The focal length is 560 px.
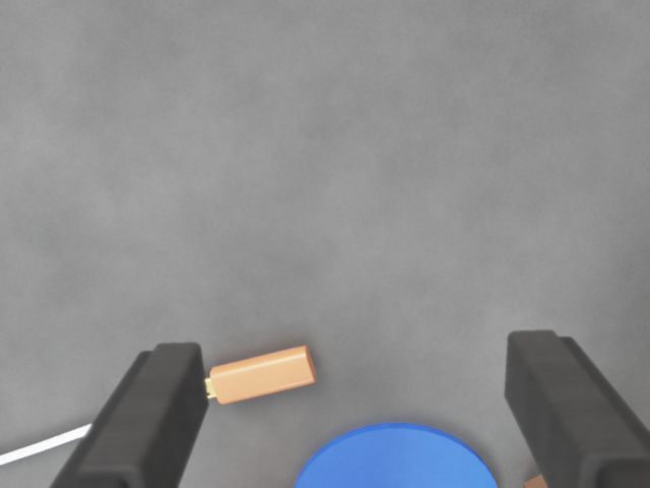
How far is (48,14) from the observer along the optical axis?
0.581 feet

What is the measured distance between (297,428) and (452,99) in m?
0.139

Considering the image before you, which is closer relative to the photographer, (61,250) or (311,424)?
(61,250)

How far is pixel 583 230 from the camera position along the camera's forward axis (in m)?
0.195

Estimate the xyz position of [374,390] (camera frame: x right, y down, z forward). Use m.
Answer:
(0.019, 0.057, 0.217)

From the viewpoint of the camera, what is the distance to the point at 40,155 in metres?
0.191

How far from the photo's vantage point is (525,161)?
188mm

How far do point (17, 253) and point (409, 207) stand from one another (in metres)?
0.143

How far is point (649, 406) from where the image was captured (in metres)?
0.216

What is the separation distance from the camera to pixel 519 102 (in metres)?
0.182

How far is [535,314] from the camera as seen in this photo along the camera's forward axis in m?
0.205

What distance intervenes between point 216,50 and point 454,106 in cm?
7.9

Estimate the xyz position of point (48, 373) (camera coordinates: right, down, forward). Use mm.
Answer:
(-109, 51, 218)

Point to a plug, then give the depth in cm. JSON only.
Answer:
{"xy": [261, 375], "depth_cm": 20.6}

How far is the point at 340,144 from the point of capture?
188 millimetres

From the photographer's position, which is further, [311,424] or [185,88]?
[311,424]

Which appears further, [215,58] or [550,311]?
[550,311]

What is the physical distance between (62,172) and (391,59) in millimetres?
118
